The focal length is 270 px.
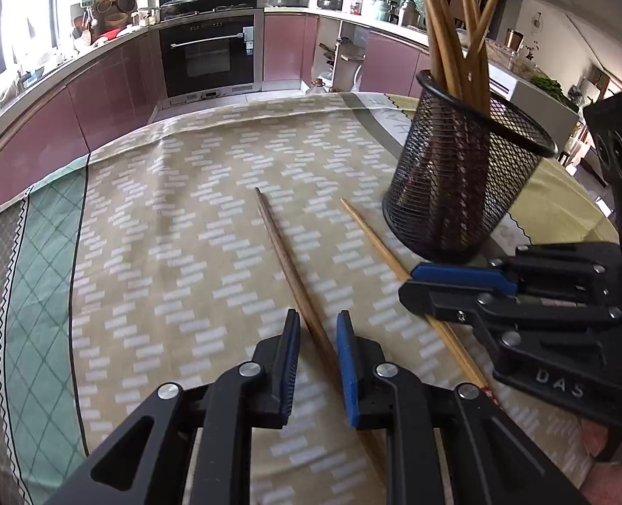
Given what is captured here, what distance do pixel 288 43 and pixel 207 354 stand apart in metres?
2.36

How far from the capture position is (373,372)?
75 millimetres

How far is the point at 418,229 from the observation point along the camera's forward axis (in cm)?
15.2

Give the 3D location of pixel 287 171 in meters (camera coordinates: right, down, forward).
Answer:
(-0.018, -0.061, 0.195)

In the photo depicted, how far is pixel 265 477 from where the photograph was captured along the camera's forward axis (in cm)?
8.3

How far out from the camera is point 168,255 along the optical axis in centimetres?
14.3

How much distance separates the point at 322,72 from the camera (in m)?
1.62

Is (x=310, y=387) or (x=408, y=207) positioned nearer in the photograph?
(x=310, y=387)

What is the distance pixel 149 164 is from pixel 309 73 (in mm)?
2162

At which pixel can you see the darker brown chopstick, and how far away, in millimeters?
(287, 266), 147 millimeters

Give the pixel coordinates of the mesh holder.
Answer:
[455,187]

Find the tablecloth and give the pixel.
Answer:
(163, 252)

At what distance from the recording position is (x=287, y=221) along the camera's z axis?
166 millimetres

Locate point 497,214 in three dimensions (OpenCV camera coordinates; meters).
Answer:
(0.107, -0.022, 0.127)

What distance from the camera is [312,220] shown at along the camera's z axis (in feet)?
0.55

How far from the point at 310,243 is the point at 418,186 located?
71 millimetres

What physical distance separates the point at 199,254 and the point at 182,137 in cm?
12.4

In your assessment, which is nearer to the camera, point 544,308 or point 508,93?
point 544,308

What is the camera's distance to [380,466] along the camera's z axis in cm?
8.8

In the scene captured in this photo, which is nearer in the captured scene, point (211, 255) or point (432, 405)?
point (432, 405)
